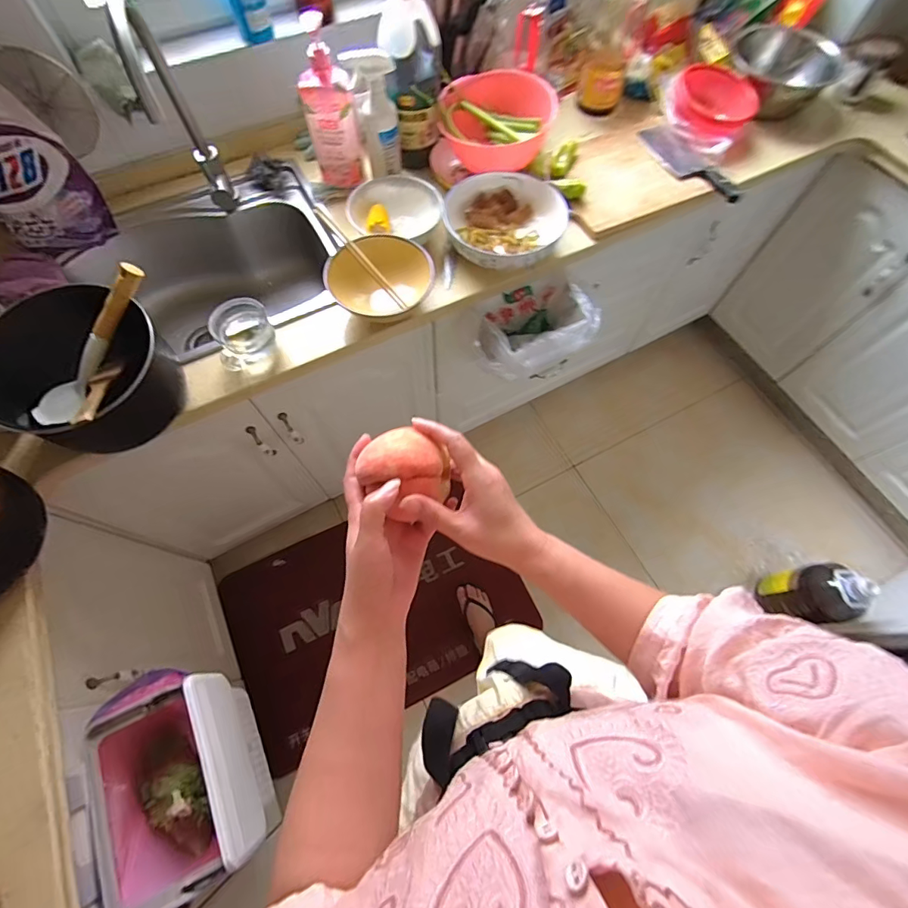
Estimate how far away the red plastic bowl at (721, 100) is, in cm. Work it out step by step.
Opposite edges: (672, 100), (759, 100)
True span ≈ 17.5 cm
Span in pixels = 759 - 672 = 87 px
Focal length ≈ 440 px
Depth = focal length × true span / span in pixels = 440 × 17.5 / 87 = 88.5 cm
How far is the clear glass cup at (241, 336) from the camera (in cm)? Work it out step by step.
Opposite edges: (226, 301), (258, 361)
True span ≈ 11.2 cm
Span in pixels = √((258 - 226)² + (361 - 301)²) = 68 px
Depth = focal length × true span / span in pixels = 440 × 11.2 / 68 = 72.5 cm
